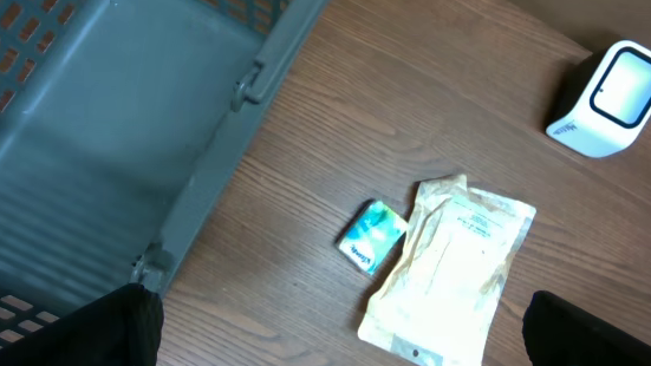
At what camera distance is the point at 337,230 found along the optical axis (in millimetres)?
465

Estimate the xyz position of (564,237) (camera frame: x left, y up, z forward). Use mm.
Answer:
(-316, -73, 497)

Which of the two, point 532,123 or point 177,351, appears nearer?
point 177,351

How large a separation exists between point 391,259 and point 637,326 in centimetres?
35.0

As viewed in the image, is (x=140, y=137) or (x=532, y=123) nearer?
(x=140, y=137)

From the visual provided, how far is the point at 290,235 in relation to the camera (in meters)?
0.46

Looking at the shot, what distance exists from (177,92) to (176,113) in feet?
0.08

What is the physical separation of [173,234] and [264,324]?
0.976 feet

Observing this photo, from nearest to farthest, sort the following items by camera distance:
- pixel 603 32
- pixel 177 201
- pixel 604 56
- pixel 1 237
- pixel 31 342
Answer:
pixel 31 342, pixel 177 201, pixel 1 237, pixel 604 56, pixel 603 32

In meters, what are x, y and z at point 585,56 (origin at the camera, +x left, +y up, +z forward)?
(-0.374, 0.183, 0.530)

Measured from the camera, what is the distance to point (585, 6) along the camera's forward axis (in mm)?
477

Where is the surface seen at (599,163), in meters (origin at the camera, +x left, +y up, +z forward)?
(-0.379, 0.027, 0.514)

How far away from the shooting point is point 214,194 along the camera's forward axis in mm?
188

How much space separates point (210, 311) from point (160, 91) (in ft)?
0.83

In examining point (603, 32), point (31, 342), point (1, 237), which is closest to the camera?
point (31, 342)

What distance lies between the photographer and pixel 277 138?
468 mm

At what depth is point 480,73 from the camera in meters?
0.51

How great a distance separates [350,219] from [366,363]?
0.17 metres

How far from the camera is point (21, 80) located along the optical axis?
0.39 metres

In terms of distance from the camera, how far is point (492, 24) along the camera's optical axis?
51.8 cm

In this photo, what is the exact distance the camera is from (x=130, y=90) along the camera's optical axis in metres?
0.43

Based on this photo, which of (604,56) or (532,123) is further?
(532,123)

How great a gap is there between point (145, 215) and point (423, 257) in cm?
31.0
